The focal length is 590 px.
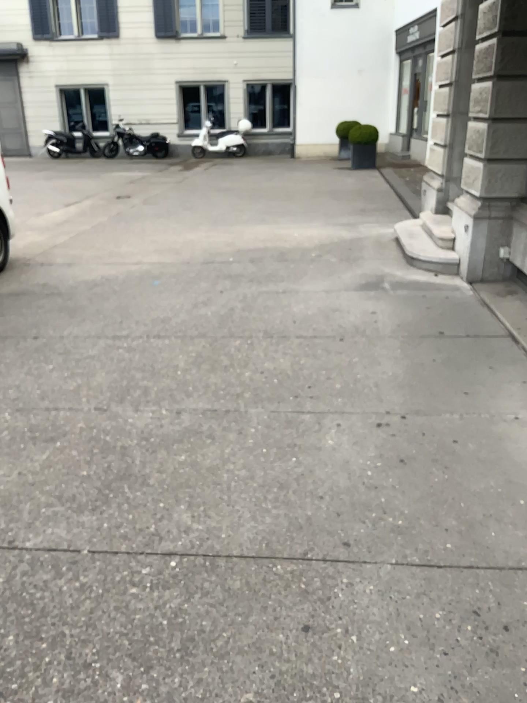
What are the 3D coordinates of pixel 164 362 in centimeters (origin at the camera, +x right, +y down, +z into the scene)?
(-65, 12, 395)

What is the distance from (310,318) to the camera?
15.2 feet

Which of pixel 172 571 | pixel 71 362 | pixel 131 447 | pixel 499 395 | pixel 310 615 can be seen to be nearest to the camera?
pixel 310 615

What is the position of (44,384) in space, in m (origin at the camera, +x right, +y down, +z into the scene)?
(-1.37, 0.25, 3.70)

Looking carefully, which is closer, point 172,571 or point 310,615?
point 310,615

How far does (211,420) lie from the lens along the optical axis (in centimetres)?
318

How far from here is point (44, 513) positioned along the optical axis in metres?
2.47

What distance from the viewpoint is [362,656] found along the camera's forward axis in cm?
175

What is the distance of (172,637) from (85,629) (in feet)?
0.95

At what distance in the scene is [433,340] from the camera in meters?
4.12

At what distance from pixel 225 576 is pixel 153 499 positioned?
57 cm

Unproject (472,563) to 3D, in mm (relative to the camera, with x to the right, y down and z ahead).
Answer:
(746, 779, 2102)

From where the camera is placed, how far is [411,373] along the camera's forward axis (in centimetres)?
364

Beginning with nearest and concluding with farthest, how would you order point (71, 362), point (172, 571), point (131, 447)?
point (172, 571) → point (131, 447) → point (71, 362)

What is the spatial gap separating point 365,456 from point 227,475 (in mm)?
653

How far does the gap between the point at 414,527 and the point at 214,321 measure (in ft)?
8.90

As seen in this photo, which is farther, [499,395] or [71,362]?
[71,362]

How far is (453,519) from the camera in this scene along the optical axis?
7.63 ft

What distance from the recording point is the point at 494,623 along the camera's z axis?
6.10ft

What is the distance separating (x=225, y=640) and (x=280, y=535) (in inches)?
20.1

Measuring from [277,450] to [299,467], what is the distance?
0.18 metres

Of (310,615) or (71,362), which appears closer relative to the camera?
(310,615)

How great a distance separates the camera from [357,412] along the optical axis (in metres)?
3.20
